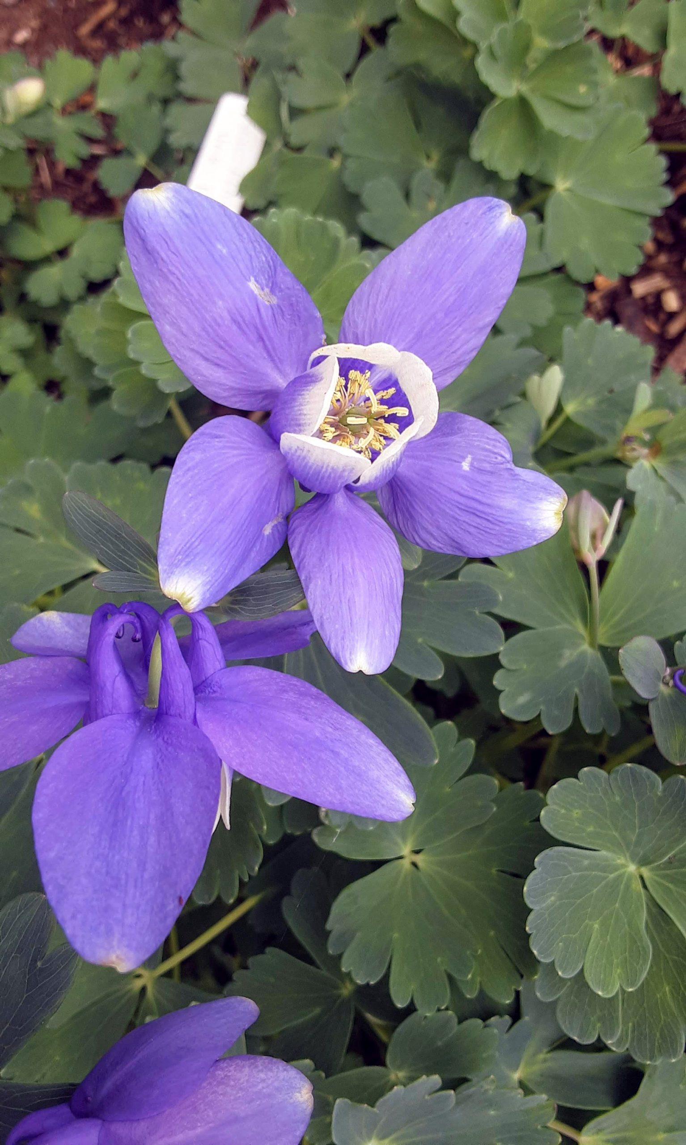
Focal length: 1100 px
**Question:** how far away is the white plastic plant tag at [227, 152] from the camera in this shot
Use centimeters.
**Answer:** roughly 23.0cm

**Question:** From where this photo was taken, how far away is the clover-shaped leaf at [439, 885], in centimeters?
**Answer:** roughly 17.4cm

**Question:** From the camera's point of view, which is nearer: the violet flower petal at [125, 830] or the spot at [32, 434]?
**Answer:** the violet flower petal at [125, 830]

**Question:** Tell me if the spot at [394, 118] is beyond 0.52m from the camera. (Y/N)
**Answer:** N

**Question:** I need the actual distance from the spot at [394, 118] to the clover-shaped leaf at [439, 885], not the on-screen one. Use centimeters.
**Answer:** roughly 15.4cm

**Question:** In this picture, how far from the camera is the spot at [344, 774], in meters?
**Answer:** roughly 0.116m

